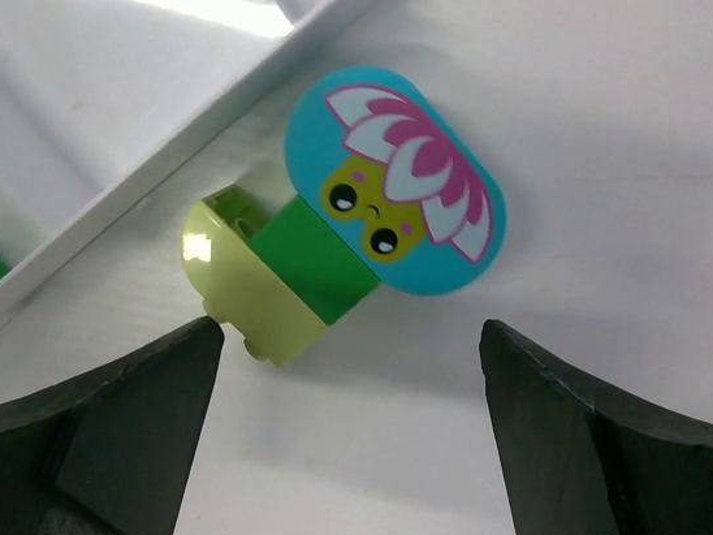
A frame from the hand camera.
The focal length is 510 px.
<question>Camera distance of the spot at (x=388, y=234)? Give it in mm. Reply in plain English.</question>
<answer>Roughly 129 millimetres.</answer>
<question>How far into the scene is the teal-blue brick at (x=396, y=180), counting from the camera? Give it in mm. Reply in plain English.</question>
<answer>124 millimetres, roughly.</answer>
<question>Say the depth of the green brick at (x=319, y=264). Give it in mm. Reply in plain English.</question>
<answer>Depth: 133 millimetres.</answer>
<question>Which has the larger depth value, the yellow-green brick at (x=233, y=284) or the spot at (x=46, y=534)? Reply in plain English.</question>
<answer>The yellow-green brick at (x=233, y=284), I'd say.</answer>
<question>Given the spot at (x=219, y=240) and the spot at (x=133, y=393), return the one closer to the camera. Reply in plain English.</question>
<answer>The spot at (x=133, y=393), it seems.</answer>
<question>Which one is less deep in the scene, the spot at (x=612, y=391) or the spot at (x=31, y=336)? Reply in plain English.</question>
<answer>The spot at (x=612, y=391) sits closer.</answer>
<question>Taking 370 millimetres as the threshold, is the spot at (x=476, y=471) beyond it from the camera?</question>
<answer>no</answer>
